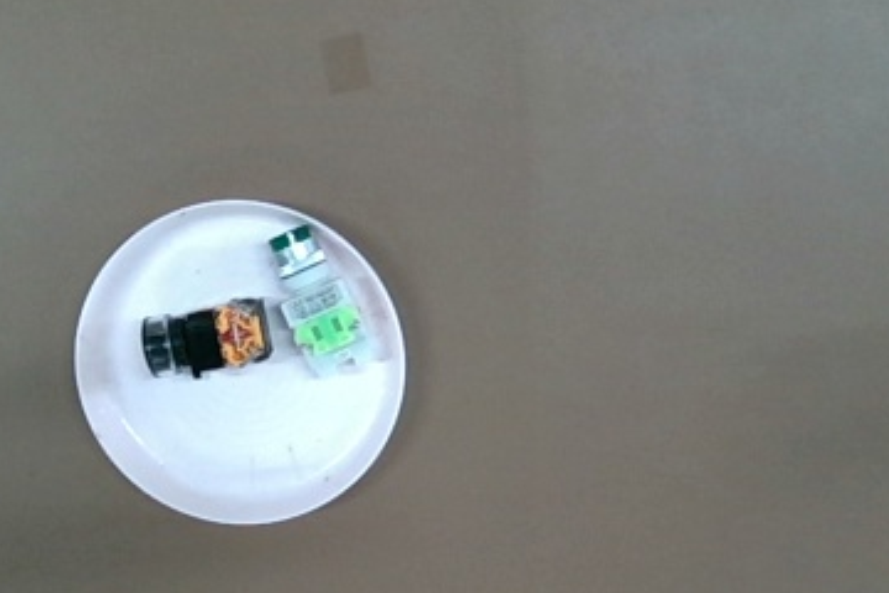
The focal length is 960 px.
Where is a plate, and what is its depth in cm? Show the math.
Location: (262, 443)
Edge pixels: (75, 361), (403, 361)
Size in pixels = 403 - 75 = 328 px
Physical size ≈ 18.5 cm
Distance from the camera = focal length * physical size / size in pixels = 960 * 18.5 / 328 = 54.1 cm
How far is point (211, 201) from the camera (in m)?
0.52
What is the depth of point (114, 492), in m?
0.57
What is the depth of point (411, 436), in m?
0.56
